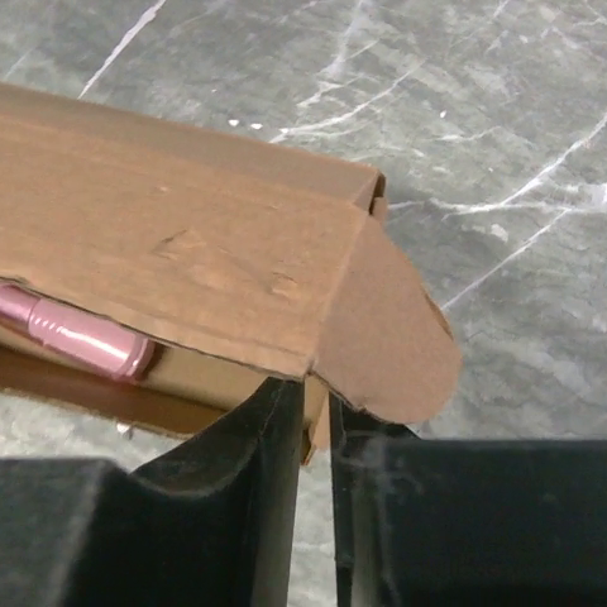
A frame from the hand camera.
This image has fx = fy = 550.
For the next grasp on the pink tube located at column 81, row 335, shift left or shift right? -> I'm going with left.
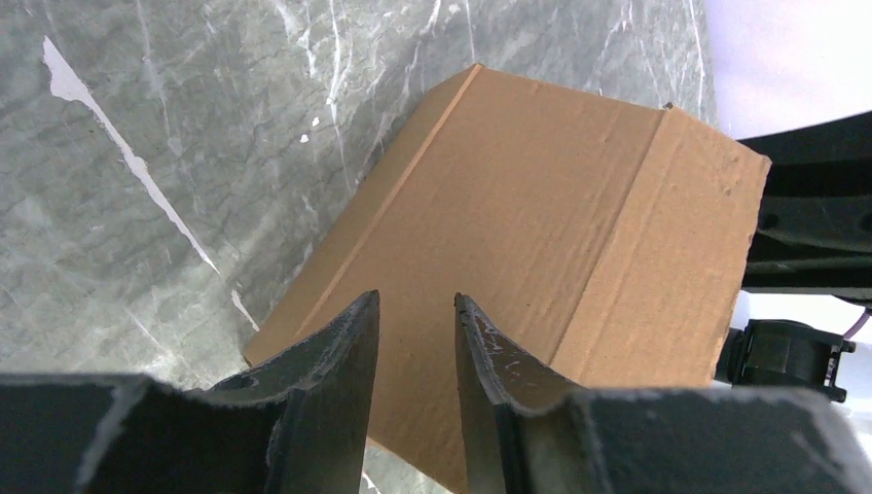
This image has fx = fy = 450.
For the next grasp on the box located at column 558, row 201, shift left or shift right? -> I'm going with right.
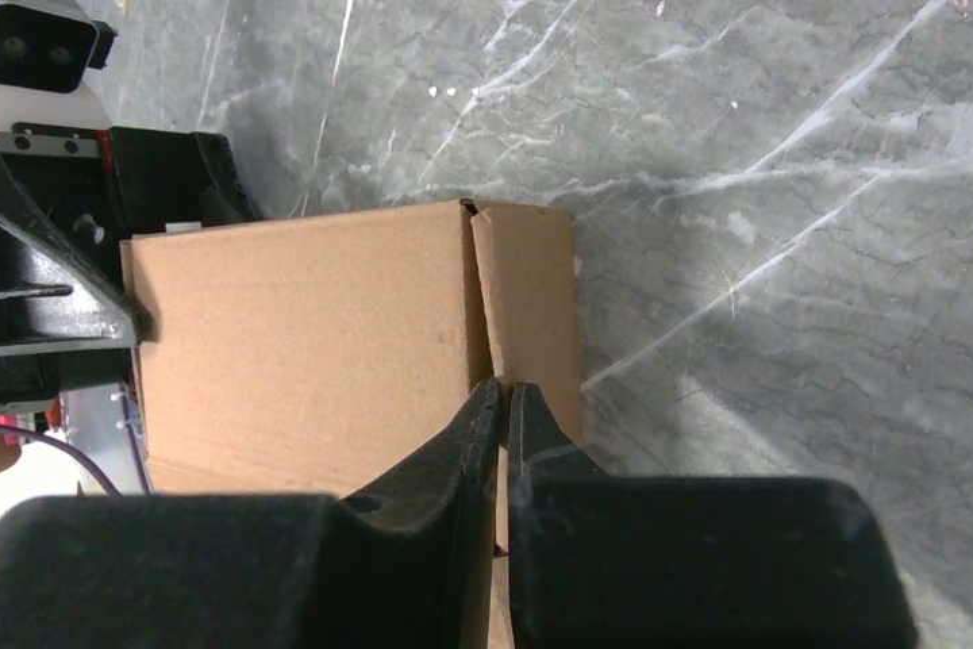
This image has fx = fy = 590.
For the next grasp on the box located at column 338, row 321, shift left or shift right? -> I'm going with left.
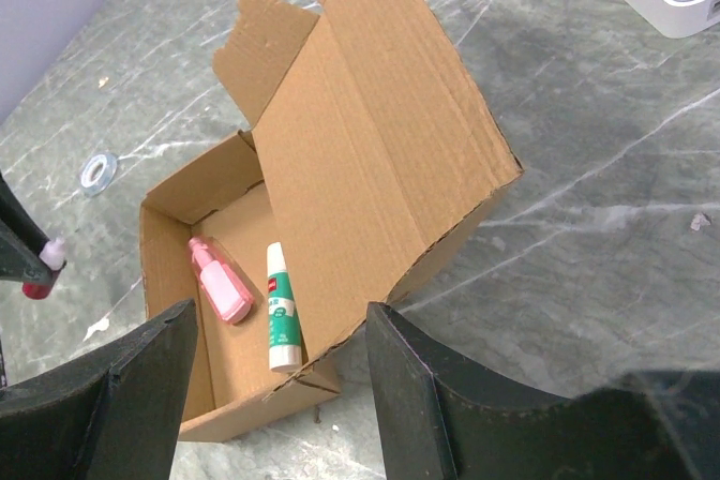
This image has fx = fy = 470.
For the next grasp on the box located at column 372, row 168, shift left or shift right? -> I'm going with right.
